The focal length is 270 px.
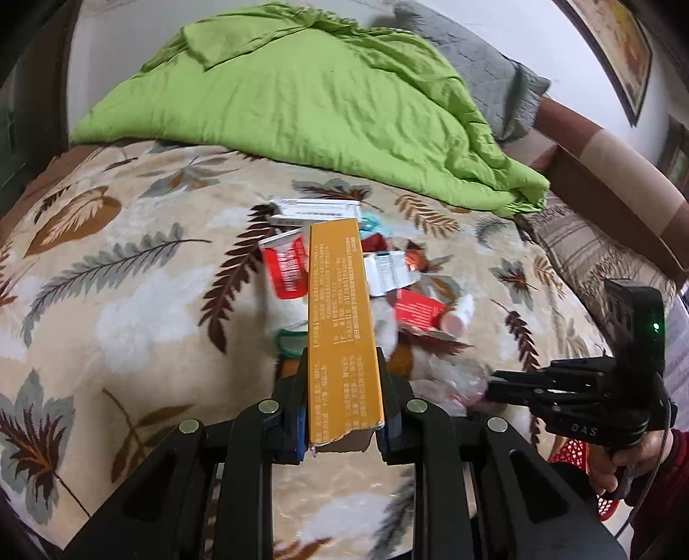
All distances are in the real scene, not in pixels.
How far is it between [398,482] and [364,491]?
0.03 metres

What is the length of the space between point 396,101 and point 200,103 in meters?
0.46

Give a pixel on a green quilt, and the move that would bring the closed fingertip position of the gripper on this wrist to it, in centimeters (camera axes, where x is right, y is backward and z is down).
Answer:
(302, 98), offset (-8.3, -30.4, -41.7)

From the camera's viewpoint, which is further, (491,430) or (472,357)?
(472,357)

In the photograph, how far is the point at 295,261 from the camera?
229 mm

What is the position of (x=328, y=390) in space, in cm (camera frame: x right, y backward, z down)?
(-0.5, -8.1, 3.3)

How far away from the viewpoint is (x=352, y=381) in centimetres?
8.2

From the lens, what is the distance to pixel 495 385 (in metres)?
0.18

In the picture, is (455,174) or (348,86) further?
(455,174)

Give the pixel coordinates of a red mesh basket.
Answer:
(572, 456)

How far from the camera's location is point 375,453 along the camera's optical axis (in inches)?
6.61

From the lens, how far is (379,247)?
0.29m

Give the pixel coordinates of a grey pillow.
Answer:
(486, 73)

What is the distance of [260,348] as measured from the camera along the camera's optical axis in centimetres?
20.0

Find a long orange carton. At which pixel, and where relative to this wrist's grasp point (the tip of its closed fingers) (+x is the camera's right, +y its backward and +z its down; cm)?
(340,318), offset (-0.1, 3.0, -2.3)

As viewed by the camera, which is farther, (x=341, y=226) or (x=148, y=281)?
(x=148, y=281)

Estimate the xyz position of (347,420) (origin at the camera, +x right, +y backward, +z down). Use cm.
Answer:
(0.1, -7.3, 4.0)

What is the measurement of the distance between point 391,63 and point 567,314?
0.78 meters

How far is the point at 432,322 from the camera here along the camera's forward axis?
271mm

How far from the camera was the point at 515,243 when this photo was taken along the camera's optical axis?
543 mm

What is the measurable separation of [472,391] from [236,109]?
1.840 ft
